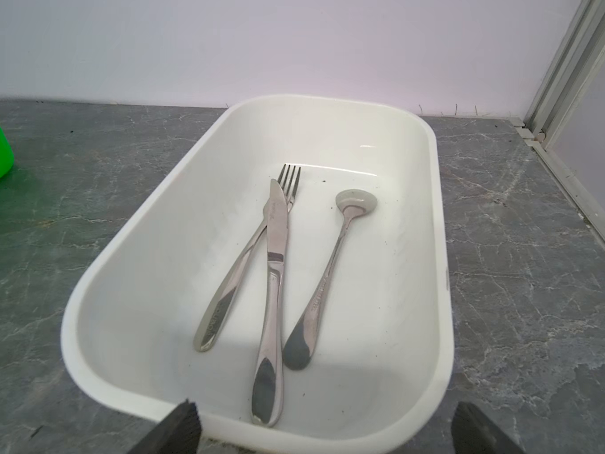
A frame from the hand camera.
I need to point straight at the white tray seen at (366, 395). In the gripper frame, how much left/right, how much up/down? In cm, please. 2.4 cm to the right and 5.4 cm down
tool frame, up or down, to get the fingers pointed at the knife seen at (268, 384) Down
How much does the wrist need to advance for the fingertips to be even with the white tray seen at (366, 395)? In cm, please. 5.1 cm
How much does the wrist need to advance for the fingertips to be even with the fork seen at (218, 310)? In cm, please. 9.6 cm
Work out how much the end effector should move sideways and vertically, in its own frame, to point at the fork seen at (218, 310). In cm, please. 6.8 cm to the left and 3.3 cm down
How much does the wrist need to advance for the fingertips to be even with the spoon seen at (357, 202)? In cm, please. 19.1 cm
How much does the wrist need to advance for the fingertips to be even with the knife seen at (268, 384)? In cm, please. 5.6 cm
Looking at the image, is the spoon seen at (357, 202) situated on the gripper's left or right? Right
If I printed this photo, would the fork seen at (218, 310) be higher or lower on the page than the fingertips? Higher
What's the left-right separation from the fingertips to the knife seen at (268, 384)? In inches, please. 1.2 in to the left
